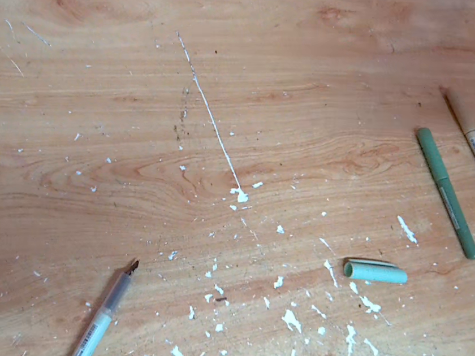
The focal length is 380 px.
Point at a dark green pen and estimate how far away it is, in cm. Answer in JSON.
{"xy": [426, 139], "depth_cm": 41.9}
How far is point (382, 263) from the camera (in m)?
0.350
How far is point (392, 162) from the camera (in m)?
0.403
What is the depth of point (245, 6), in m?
0.433
